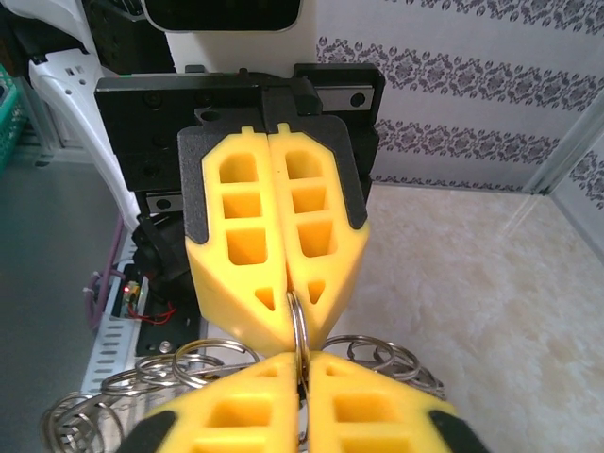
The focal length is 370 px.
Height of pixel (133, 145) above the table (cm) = 36.1
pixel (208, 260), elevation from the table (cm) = 36.7
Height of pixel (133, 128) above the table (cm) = 36.8
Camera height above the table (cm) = 44.4
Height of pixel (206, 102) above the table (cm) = 37.8
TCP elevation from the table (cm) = 35.3
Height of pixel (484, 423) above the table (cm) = 0.0
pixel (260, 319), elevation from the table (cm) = 36.2
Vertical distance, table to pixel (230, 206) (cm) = 37.0
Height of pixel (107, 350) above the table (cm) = 0.0
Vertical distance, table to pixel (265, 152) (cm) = 37.9
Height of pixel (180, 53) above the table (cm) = 38.6
